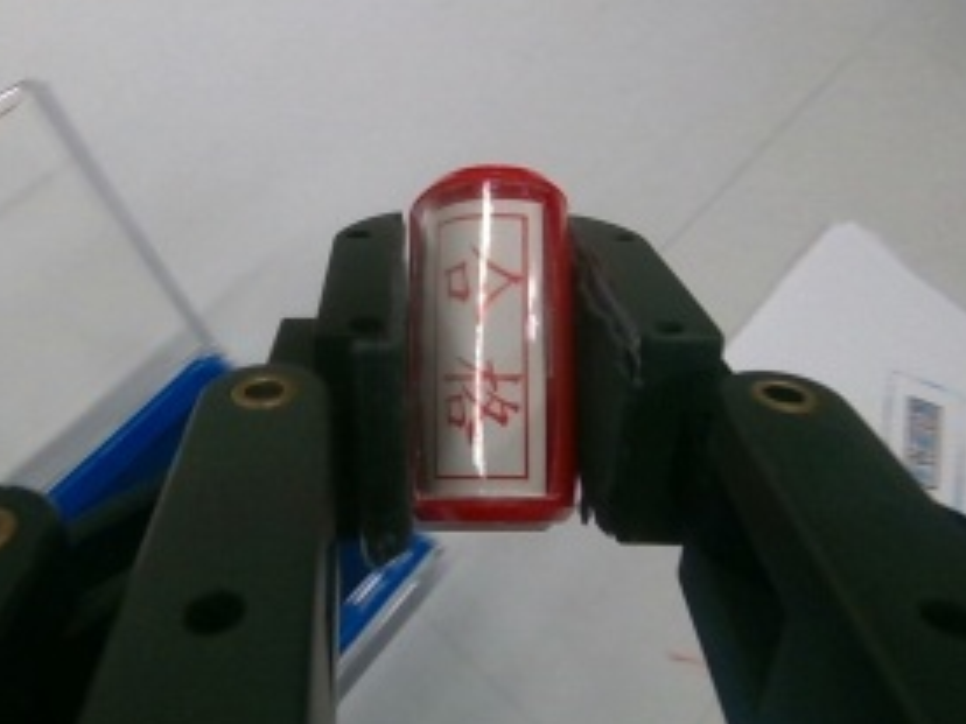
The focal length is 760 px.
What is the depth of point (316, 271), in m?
0.24
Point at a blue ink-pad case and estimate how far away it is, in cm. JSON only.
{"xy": [148, 442], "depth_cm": 20.0}
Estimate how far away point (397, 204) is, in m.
0.26
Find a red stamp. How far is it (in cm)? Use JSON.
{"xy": [488, 358], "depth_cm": 9.8}
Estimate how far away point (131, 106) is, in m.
0.27
